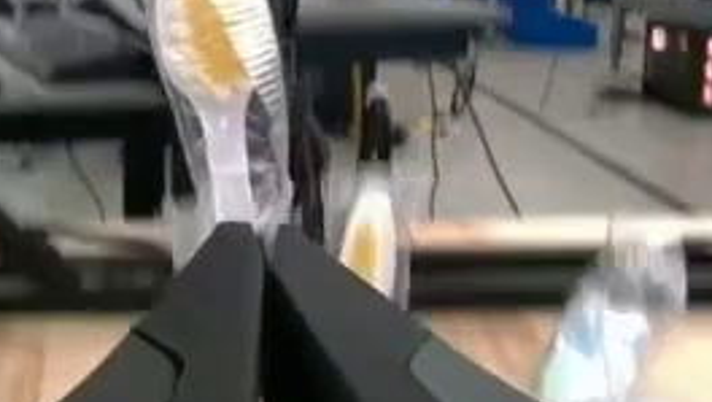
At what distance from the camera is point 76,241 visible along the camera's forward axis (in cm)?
67.2

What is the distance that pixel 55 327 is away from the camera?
0.574 meters

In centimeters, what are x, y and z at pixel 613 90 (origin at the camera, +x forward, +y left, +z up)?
(549.4, -146.5, 66.5)

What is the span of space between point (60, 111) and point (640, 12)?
4.957m

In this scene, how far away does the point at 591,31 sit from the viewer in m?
5.913

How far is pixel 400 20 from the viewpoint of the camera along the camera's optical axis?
107.9 cm

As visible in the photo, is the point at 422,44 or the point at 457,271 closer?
the point at 457,271

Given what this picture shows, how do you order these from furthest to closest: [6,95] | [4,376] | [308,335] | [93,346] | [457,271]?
[6,95]
[457,271]
[93,346]
[4,376]
[308,335]

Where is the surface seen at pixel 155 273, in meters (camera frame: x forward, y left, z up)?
(0.615, 0.143, -0.052)

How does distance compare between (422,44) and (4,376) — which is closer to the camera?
(4,376)

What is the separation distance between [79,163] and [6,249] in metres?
0.419

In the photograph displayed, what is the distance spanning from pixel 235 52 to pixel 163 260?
521mm

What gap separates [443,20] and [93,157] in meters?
0.458

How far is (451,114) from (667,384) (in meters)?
4.292

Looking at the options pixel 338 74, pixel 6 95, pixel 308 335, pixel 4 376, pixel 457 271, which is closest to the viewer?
pixel 308 335

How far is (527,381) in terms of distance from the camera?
0.557 metres

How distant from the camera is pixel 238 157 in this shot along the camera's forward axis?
0.444ft

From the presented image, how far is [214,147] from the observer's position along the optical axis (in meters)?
0.135

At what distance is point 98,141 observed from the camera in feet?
3.200

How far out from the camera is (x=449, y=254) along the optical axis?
0.693 metres

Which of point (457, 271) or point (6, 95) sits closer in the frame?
point (457, 271)

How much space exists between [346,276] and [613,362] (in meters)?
0.080

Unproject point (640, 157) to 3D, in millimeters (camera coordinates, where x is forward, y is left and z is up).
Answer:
(4202, -1221, 207)
